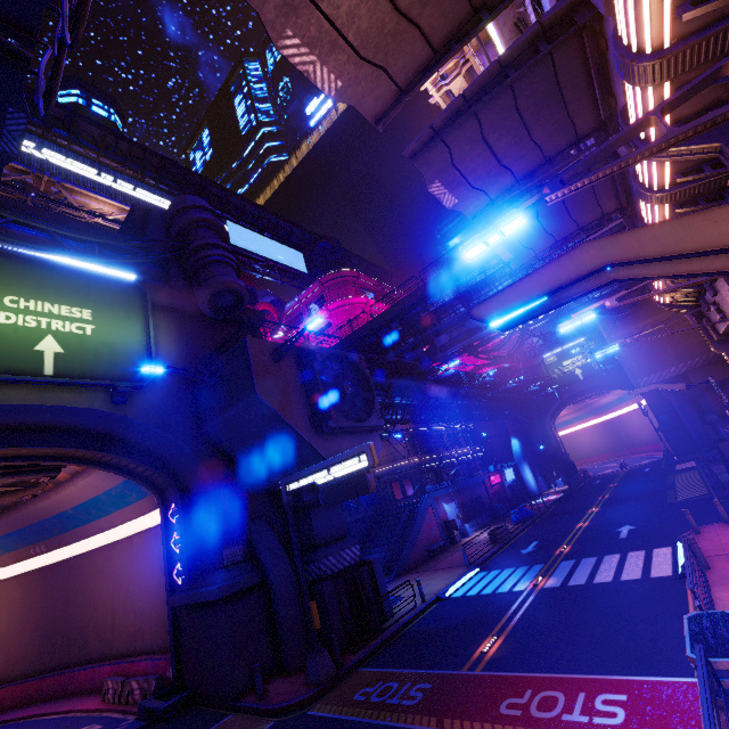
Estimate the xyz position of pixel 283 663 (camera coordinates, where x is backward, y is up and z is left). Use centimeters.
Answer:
(-1488, -1220, 332)

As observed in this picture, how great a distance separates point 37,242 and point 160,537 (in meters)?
16.2

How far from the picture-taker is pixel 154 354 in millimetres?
16969

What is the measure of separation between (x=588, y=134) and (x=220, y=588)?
19.9 metres

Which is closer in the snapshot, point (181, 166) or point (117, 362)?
point (117, 362)

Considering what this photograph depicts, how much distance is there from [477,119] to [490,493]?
41.6 metres

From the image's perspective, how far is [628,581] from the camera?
1419 cm

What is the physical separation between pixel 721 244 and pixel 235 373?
1644cm

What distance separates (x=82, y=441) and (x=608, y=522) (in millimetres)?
30864

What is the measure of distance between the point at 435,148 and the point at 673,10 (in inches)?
232

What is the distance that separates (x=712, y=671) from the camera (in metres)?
6.70

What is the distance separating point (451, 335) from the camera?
28000mm

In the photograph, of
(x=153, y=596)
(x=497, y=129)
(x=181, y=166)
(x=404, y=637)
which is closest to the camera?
(x=497, y=129)

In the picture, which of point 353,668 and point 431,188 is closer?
point 431,188

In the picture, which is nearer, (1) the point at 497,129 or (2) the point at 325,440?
(1) the point at 497,129

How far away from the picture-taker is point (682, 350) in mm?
23516

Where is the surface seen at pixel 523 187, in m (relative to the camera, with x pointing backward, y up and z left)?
(-10.73, 5.22, -4.68)

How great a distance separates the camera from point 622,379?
4997 cm

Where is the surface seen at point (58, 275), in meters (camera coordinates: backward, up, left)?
(-15.55, 3.82, 13.05)

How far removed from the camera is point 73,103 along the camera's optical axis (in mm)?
77875

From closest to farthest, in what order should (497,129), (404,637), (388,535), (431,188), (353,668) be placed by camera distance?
(497,129), (431,188), (353,668), (404,637), (388,535)

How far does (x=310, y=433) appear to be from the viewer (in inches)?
636

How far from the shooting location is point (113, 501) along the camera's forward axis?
22.2 metres
